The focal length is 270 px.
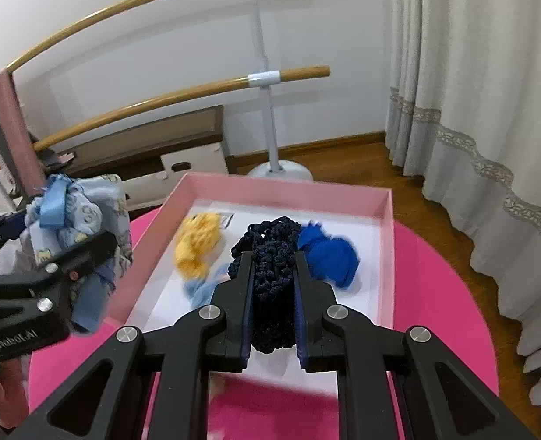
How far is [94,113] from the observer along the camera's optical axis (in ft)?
4.118

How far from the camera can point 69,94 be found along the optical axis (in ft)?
3.655

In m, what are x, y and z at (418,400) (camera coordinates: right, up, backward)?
(0.035, -0.045, -0.048)

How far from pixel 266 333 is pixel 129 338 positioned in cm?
5.8

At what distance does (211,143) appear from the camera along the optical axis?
3.881ft

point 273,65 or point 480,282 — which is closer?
point 480,282

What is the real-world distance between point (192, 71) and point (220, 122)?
13.64 inches

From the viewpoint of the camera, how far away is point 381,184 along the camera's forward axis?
143.0cm

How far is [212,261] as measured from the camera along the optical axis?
13.07 inches

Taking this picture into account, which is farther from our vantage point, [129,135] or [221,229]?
[129,135]

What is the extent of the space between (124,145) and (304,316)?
1.461 m

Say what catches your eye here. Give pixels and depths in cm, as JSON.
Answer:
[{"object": "round hot-pink table", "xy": [441, 305], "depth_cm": 24.7}, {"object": "pink box", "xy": [288, 186], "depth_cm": 35.5}, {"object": "ballet barre", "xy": [261, 77], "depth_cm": 100.1}]

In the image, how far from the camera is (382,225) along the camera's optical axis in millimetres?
332

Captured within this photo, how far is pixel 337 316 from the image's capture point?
76 millimetres

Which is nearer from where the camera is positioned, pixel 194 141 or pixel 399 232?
pixel 399 232

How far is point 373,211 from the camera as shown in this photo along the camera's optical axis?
34.3 cm

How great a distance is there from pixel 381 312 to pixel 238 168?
1525 millimetres

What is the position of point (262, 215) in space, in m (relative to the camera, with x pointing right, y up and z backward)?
(-0.011, 0.006, -0.377)
